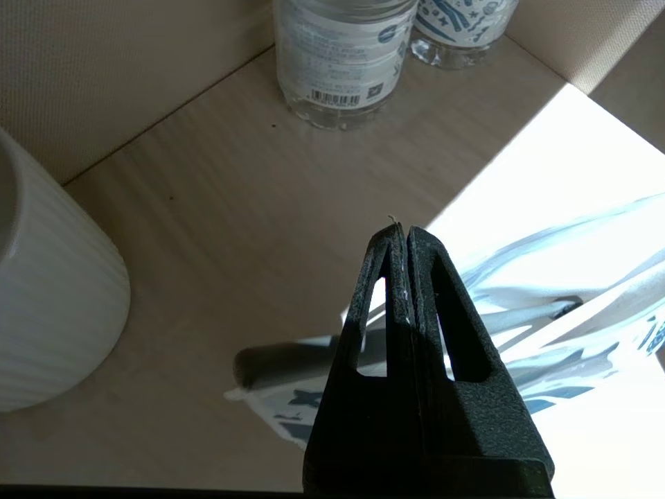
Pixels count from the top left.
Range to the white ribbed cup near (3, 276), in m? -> 0.129 m
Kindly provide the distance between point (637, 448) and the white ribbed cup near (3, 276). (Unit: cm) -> 26.4 cm
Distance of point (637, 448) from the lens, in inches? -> 8.0 in
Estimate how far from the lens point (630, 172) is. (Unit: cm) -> 27.1 cm
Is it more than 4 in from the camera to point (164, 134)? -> yes
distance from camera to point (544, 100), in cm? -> 28.6 cm
